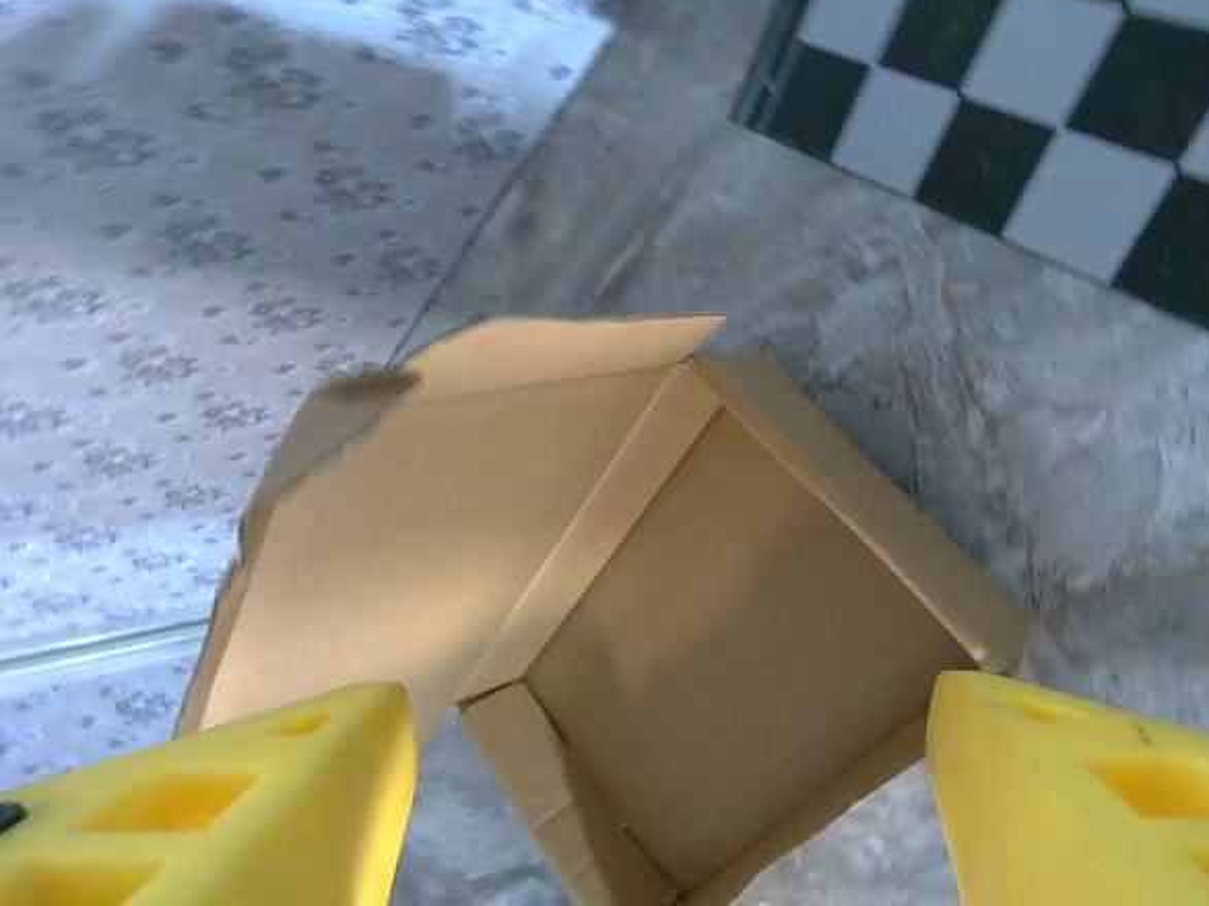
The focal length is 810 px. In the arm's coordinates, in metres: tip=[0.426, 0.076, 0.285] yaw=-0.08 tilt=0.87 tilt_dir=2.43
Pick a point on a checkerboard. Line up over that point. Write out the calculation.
Checkerboard: pixel (1088, 85)
Spot straight below the gripper: (1182, 516)
Offset right in the picture: about -0.013 m
Offset up in the picture: about 0.146 m
Picture right, in the arm's axes = (cos(yaw), sin(yaw)) = (cos(-0.08), sin(-0.08)) = (0.997, -0.080)
Picture up, in the arm's axes = (-sin(yaw), cos(yaw)) = (0.080, 0.997)
Move = offset right * picture right + offset up * picture up = -0.013 * (0.997, -0.080) + 0.146 * (0.080, 0.997) = (-0.001, 0.147) m
Goal = tip + move = (0.426, 0.076) + (-0.001, 0.147) = (0.425, 0.223) m
Distance to move = sqrt((-0.001)^2 + 0.147^2) = 0.147 m
Lined up before moving (within 0.02 m)? 0.147 >= 0.02, so no
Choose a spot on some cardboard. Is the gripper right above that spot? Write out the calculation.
Cardboard: pixel (607, 543)
Spot straight below the gripper: (1182, 516)
Offset right in the picture: about -0.254 m
Offset up in the picture: about -0.023 m
Picture right, in the arm's axes = (cos(yaw), sin(yaw)) = (cos(-0.08), sin(-0.08)) = (0.997, -0.080)
Picture up, in the arm's axes = (-sin(yaw), cos(yaw)) = (0.080, 0.997)
Move = offset right * picture right + offset up * picture up = -0.254 * (0.997, -0.080) + (-0.023) * (0.080, 0.997) = (-0.255, -0.003) m
Goal = tip + move = (0.426, 0.076) + (-0.255, -0.003) = (0.171, 0.073) m
Distance to move = sqrt((-0.255)^2 + (-0.003)^2) = 0.255 m
Lined up (within 0.02 m)? 0.255 >= 0.02, so no
